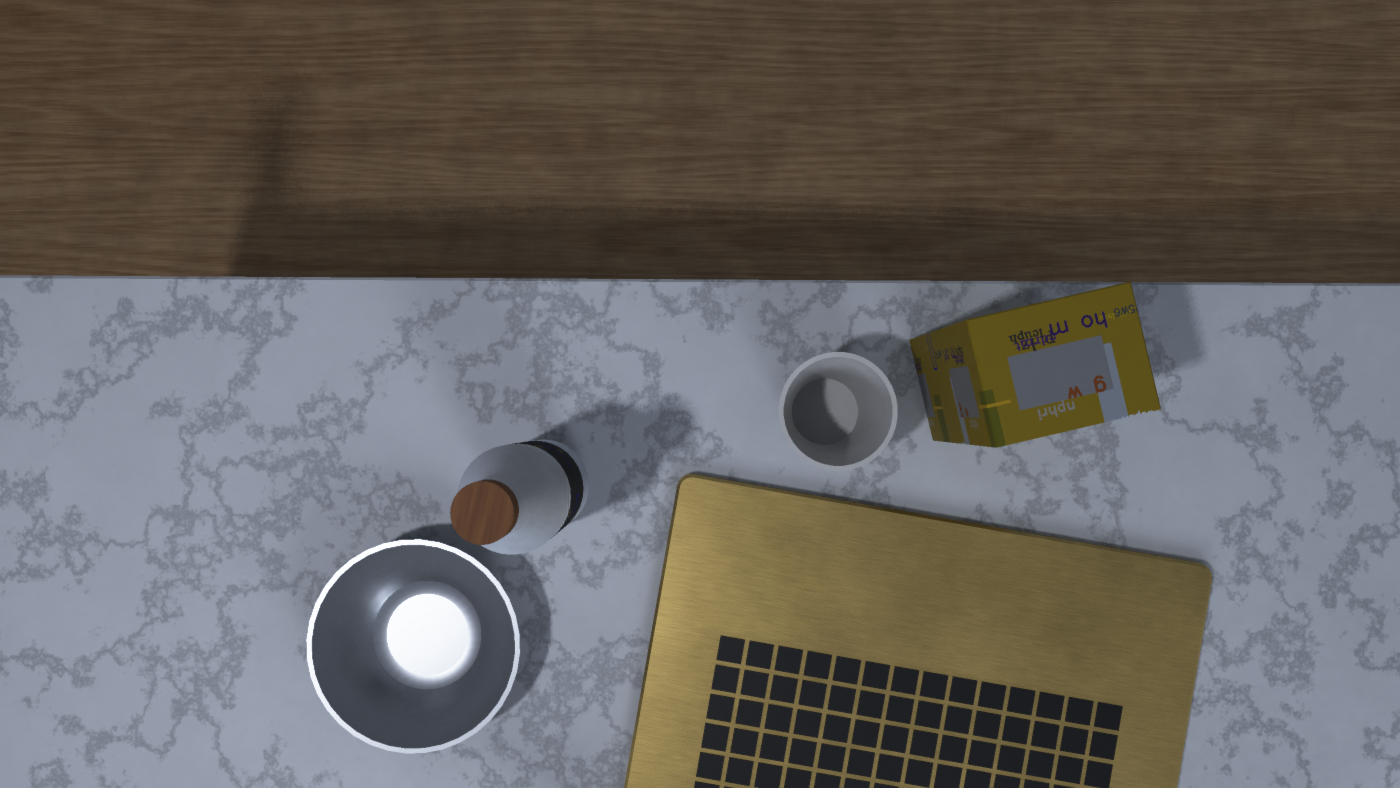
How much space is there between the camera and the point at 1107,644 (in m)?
0.806

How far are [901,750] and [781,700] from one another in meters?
0.084

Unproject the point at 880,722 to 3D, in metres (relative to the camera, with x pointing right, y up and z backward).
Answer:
(0.116, -0.212, -0.805)

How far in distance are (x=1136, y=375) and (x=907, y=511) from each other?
0.211 metres

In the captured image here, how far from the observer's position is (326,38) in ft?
5.443

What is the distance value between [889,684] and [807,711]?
5.6 centimetres

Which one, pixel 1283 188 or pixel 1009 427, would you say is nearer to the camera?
pixel 1009 427

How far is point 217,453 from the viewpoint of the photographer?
820mm

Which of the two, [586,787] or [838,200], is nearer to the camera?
[586,787]

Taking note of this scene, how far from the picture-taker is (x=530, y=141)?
1.657 meters

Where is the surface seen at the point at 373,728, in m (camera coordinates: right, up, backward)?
(-0.205, -0.210, -0.782)

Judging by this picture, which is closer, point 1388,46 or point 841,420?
point 841,420

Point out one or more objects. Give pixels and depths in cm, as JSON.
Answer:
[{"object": "box", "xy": [1036, 369], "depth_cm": 64.3}, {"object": "bowl", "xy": [413, 646], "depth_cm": 81.3}]

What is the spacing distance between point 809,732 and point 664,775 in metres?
0.097

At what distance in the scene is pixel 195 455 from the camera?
2.689 feet

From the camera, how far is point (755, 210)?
1.655m

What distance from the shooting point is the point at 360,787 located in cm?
81.6

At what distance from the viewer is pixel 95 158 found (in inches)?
65.21
